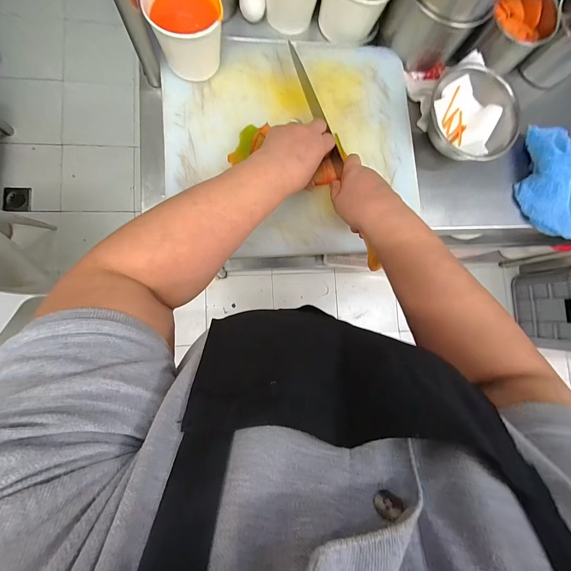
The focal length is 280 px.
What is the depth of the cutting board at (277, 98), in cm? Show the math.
Edges: (163, 150), (414, 150)
Real size ≈ 38.9 cm
Apparent size = 414 - 163 = 251 px
Depth = focal length × real size / apparent size = 280 × 38.9 / 251 = 43.4 cm
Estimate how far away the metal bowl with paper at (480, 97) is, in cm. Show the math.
Edges: (473, 63), (473, 160)
Real size ≈ 15.9 cm
Apparent size = 160 - 63 = 97 px
Depth = focal length × real size / apparent size = 280 × 15.9 / 97 = 45.9 cm
